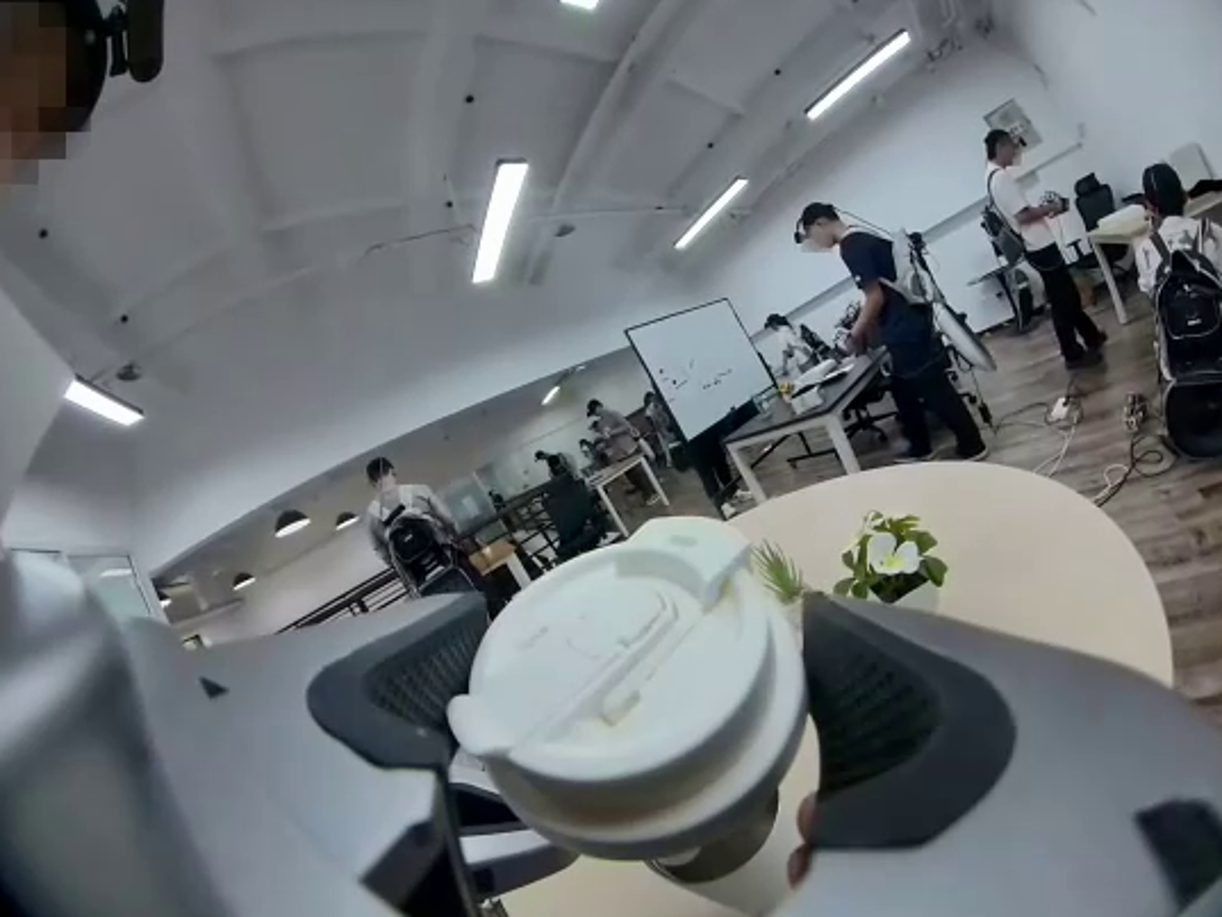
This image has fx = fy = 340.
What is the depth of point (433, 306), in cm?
318.6
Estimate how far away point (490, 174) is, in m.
2.39
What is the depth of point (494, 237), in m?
2.19
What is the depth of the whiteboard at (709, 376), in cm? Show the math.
True span ≈ 80.8 cm
Edge pixels: (675, 315), (729, 410)
Span in pixels = √((729 - 675)² + (410 - 315)²) = 109 px
Depth = focal length · true span / span in pixels = 340 · 80.8 / 109 = 252.0 cm
